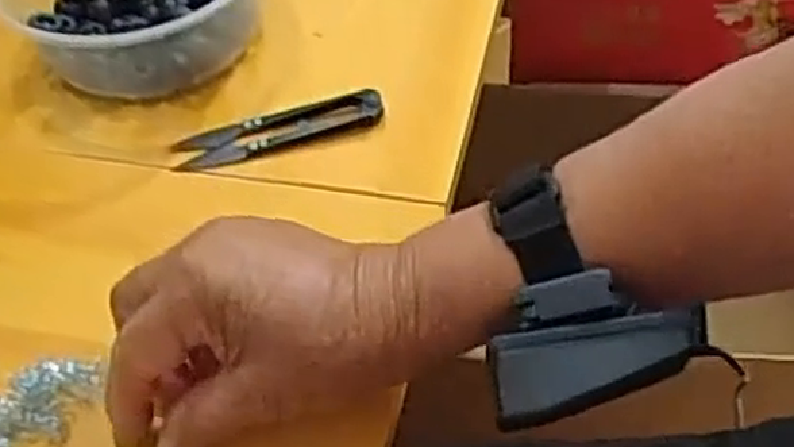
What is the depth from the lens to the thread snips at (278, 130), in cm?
49.2
